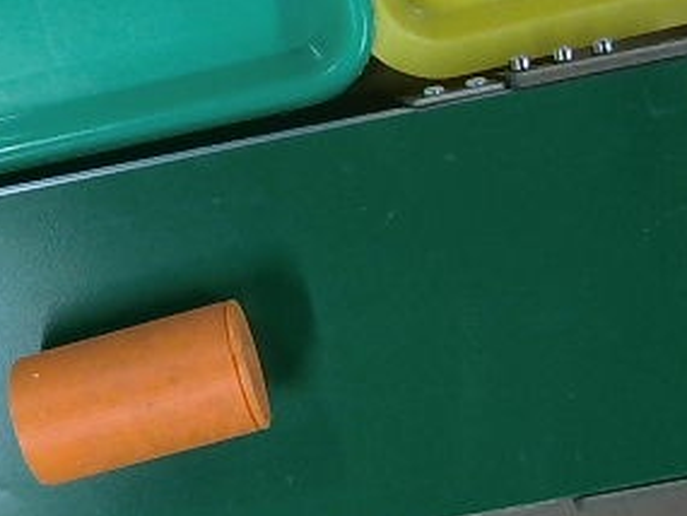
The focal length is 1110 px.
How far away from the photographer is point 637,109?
39.2 cm

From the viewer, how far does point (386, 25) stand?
0.42 metres

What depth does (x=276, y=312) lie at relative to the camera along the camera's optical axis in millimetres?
399

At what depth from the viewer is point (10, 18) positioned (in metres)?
0.43

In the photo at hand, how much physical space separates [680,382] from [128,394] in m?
0.20

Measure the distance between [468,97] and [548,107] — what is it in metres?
0.03

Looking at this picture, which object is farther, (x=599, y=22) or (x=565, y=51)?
(x=599, y=22)

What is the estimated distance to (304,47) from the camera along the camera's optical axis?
0.43m

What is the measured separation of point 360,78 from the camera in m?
0.44

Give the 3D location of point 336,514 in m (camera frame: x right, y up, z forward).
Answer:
(-0.003, -0.095, 0.414)

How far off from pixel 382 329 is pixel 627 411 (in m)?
0.09

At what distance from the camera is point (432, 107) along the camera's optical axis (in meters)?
0.39

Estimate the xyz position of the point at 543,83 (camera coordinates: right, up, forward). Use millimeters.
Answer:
(68, 60, 389)

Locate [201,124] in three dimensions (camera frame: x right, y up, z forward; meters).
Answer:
(-0.054, 0.051, 0.423)

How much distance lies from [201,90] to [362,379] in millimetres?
128

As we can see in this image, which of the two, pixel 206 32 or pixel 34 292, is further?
pixel 206 32

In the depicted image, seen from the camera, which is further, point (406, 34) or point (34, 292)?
point (406, 34)

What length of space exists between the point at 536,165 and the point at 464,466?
11.3 cm

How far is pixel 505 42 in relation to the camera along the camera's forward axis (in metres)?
0.42

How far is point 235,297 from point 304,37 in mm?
109

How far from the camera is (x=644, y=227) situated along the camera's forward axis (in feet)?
1.31
